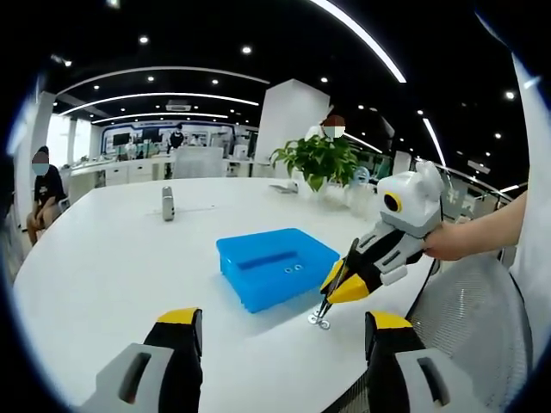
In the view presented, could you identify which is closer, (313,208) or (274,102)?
(313,208)

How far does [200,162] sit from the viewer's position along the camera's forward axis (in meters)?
1.447

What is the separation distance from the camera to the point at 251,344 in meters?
0.170

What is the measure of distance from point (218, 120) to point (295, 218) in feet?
17.134

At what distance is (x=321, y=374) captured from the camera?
14.1cm

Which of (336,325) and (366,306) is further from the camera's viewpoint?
(366,306)

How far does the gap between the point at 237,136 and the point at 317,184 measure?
486.3 cm

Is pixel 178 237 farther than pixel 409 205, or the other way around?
pixel 178 237

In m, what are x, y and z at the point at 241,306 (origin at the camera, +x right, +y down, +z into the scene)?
(-0.060, 0.112, 0.222)

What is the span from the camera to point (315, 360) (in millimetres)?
159

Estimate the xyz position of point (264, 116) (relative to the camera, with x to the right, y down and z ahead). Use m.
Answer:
(-0.414, -2.120, 3.121)

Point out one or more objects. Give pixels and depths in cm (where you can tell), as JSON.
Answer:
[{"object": "tweezers", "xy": [323, 305], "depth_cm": 21.4}, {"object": "blue container", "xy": [258, 280]}, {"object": "mesh chair", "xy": [482, 318]}]

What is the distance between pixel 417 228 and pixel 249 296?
0.208m

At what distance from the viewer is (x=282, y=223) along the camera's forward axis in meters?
0.525

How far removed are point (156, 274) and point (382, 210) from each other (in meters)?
0.350

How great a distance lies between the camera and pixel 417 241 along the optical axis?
0.548 ft

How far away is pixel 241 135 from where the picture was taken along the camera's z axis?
185.91 inches

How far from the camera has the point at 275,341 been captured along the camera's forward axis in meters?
0.180
